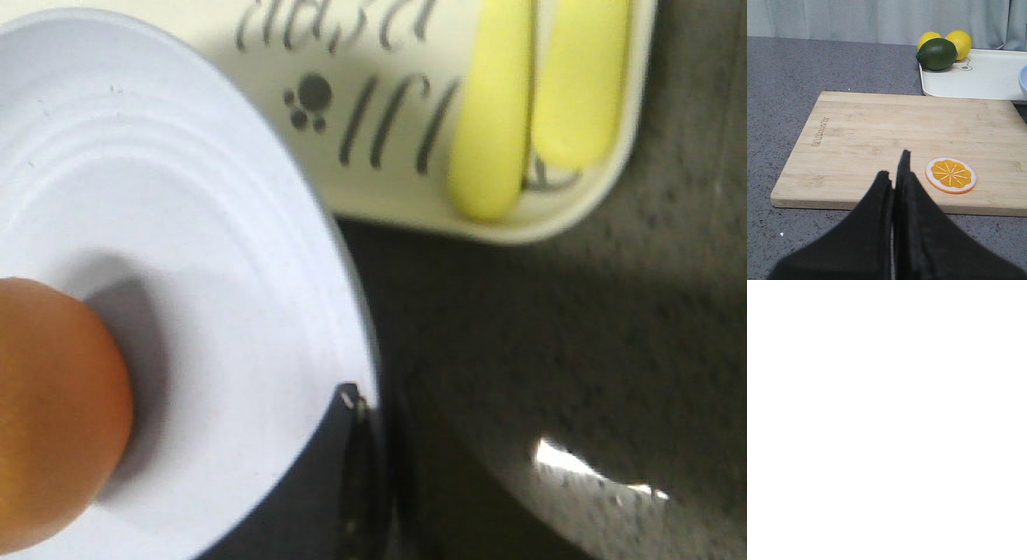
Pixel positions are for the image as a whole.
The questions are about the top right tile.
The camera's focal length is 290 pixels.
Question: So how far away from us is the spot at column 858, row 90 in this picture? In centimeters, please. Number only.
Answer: 53.6

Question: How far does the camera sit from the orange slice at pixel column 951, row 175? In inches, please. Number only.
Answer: 13.0

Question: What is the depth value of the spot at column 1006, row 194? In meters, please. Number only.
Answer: 0.314

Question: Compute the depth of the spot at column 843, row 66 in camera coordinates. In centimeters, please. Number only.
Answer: 62.5

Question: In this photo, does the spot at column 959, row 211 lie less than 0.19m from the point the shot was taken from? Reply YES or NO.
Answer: NO.

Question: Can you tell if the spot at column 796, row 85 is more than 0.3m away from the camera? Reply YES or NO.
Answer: YES.

